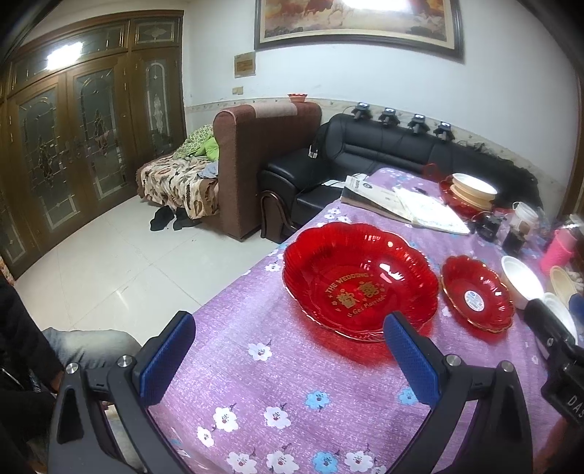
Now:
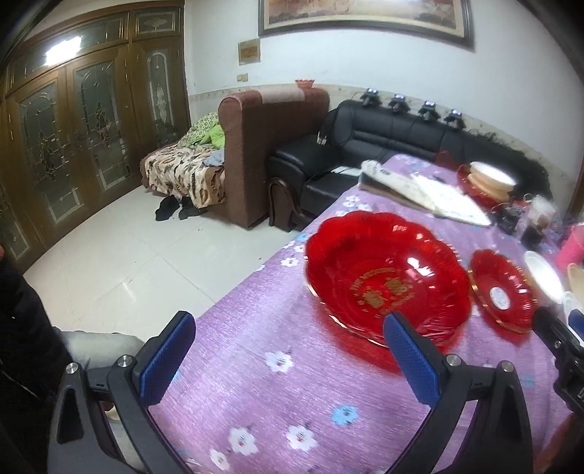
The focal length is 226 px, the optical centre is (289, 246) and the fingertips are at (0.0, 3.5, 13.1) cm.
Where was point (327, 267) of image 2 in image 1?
[305, 271]
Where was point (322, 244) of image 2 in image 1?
[301, 251]
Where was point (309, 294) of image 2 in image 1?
[288, 295]
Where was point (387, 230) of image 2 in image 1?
[362, 239]
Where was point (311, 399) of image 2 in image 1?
[287, 385]
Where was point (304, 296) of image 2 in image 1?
[284, 297]
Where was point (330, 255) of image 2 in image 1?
[308, 261]
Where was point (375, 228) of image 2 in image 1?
[352, 238]
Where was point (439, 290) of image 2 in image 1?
[408, 293]
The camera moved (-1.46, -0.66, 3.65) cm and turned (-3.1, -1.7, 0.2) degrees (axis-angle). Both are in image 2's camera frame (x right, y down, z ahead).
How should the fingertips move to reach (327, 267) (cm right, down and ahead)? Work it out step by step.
Match in image 1: (305, 271)
Lens distortion: too large to triangulate
Depth by eye ≈ 25.5 cm
Right of the camera = (x - centre x) × depth / focal length = (327 - 289) × 25.5 / 226 = 4.3 cm
Down from the camera = (y - centre y) × depth / focal length = (267 - 246) × 25.5 / 226 = 2.4 cm
From the fingertips = (right, down, depth) - fingertips = (4.3, 2.4, 25.5) - (0.0, 3.5, 13.1) = (4.3, -1.1, 12.4) cm
Would the fingertips close on that exact spot? no
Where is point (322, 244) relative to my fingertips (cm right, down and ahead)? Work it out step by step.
Match in image 1: (301, 251)
Lens distortion: too large to triangulate
Depth by eye ≈ 26.1 cm
Right of the camera = (x - centre x) × depth / focal length = (322 - 289) × 26.1 / 226 = 3.8 cm
Down from the camera = (y - centre y) × depth / focal length = (244 - 246) × 26.1 / 226 = -0.2 cm
From the fingertips = (right, down, depth) - fingertips = (3.8, -0.2, 26.1) - (0.0, 3.5, 13.1) = (3.8, -3.7, 13.0) cm
Would the fingertips close on that exact spot? no
